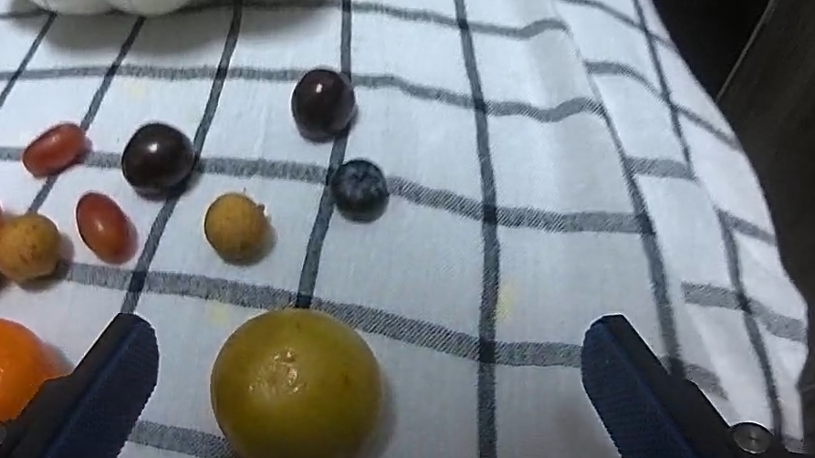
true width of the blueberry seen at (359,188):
2.0 centimeters.
